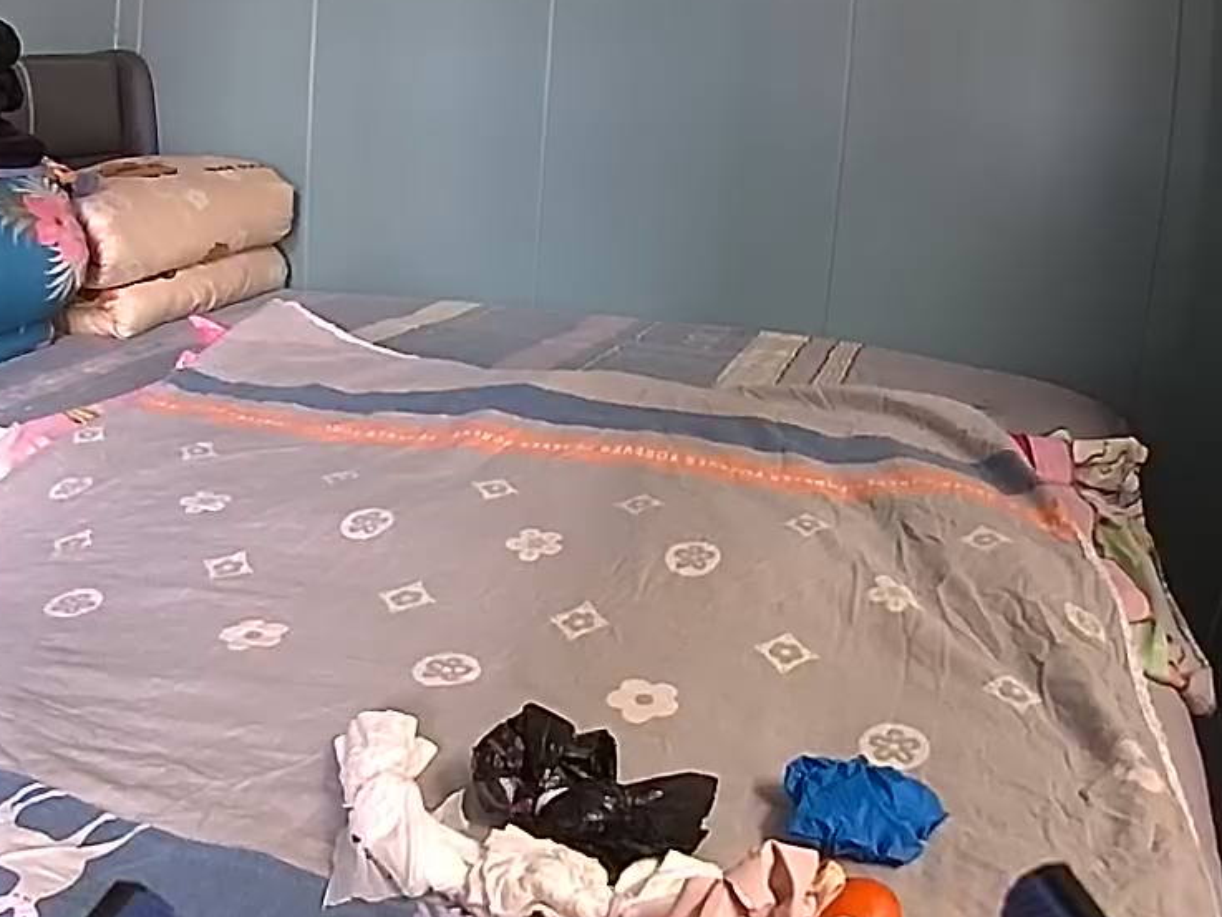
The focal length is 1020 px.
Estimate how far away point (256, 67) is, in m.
2.094
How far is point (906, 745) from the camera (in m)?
0.595
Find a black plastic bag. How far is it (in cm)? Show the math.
Position in the image: (544, 778)
Edges: (475, 748), (700, 840)
Span in the image = sqrt((700 - 475)^2 + (840 - 748)^2) = 243 px
True span: about 12.4 cm
Depth = focal length * true span / span in the image = 1020 * 12.4 / 243 = 52.0 cm
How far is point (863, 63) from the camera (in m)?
1.619
